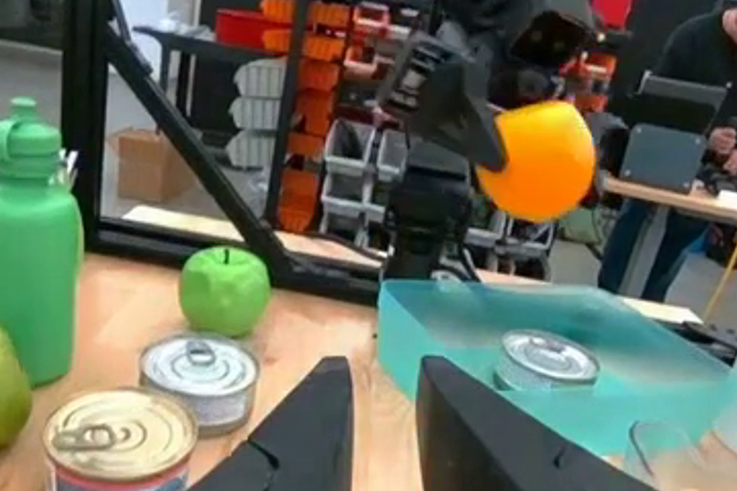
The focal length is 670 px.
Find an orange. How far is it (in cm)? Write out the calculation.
Pixel: (543, 183)
Opposite edges: (536, 105), (536, 219)
Span in pixels = 219 - 105 = 114 px
True span ≈ 6.9 cm
Distance from the camera = focal length * true span / span in pixels = 670 * 6.9 / 114 = 40.6 cm
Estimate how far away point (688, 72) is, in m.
2.155
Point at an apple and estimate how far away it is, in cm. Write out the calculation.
Pixel: (224, 289)
Opposite edges: (179, 282), (267, 299)
Span in pixels = sqrt((267 - 179)^2 + (299 - 282)^2) = 90 px
True span ≈ 7.7 cm
Distance from the camera = focal length * true span / span in pixels = 670 * 7.7 / 90 = 57.3 cm
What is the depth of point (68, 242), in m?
0.453
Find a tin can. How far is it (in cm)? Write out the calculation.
Pixel: (119, 432)
Opposite edges: (48, 455), (189, 455)
Span in pixels = 189 - 48 = 141 px
True span ≈ 7.4 cm
Distance from the camera = focal length * true span / span in pixels = 670 * 7.4 / 141 = 35.2 cm
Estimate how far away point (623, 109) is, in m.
2.120
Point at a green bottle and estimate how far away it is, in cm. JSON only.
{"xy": [19, 209], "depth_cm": 42.5}
